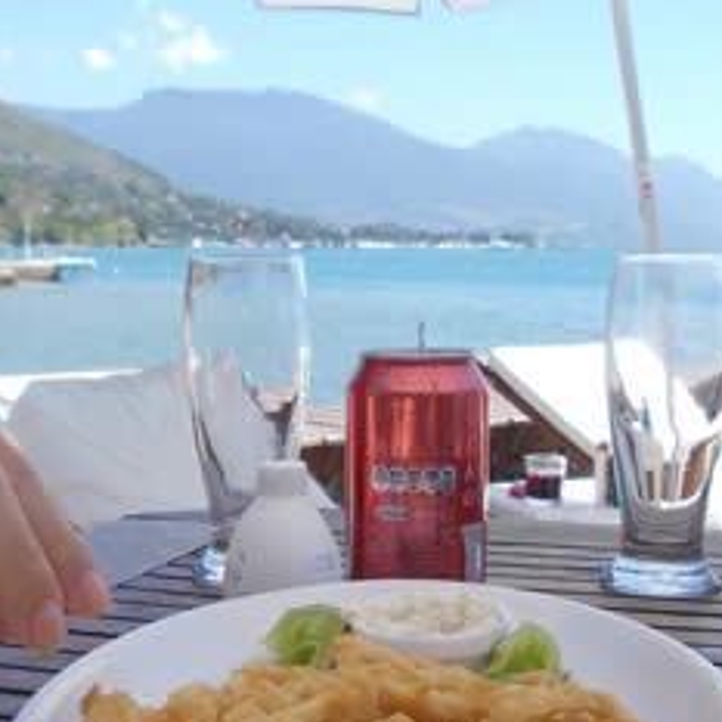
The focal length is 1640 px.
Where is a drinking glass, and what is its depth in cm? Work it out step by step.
Position in the image: (667, 413)
Edges: (658, 596), (677, 255)
Span in the image = sqrt((677 - 658)**2 + (596 - 255)**2) = 342 px
Physical span ~ 20.6 cm
Depth = focal length * physical span / span in the image = 1640 * 20.6 / 342 = 98.8 cm
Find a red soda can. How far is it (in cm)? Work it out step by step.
Position in the image: (419, 466)
Edges: (416, 577), (419, 351)
Span in the image = sqrt((419 - 416)**2 + (577 - 351)**2) = 226 px
Physical span ~ 12.7 cm
Depth = focal length * physical span / span in the image = 1640 * 12.7 / 226 = 92.2 cm
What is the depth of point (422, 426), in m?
0.912
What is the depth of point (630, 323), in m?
0.990
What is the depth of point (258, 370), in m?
1.029
